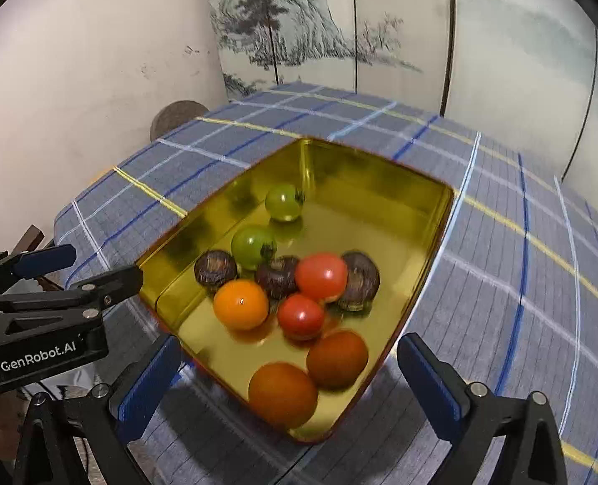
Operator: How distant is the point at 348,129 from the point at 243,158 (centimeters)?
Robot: Approximately 18.3 cm.
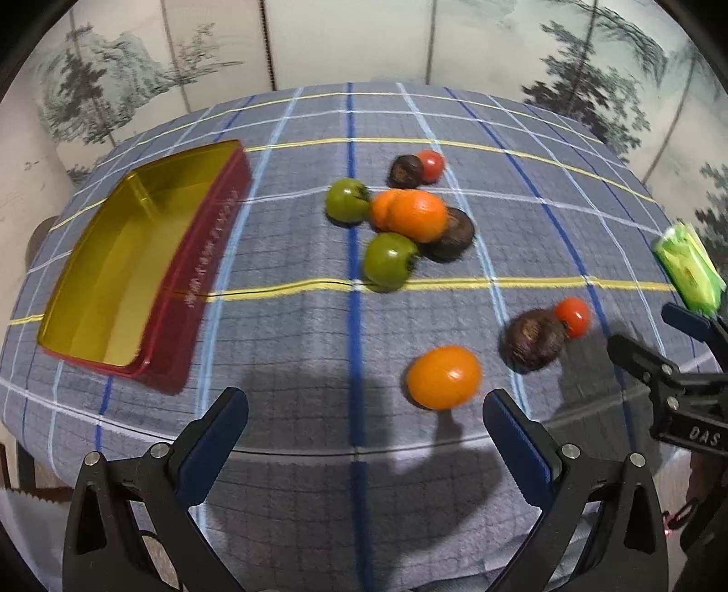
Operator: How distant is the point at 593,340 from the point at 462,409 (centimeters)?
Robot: Approximately 13.3 cm.
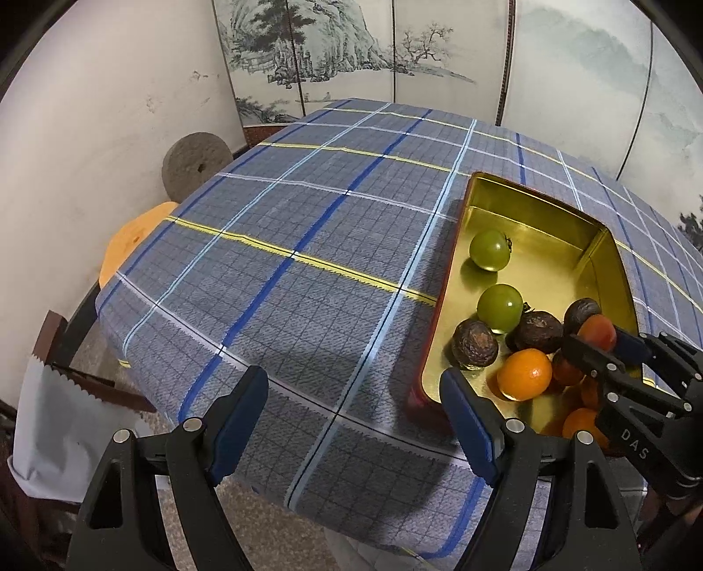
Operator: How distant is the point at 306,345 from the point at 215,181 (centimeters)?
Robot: Approximately 31.6 cm.
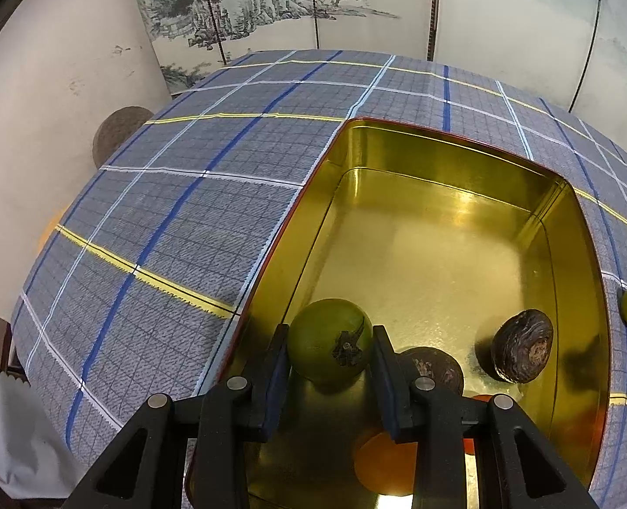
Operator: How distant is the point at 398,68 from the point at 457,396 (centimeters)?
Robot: Approximately 46.1 cm.
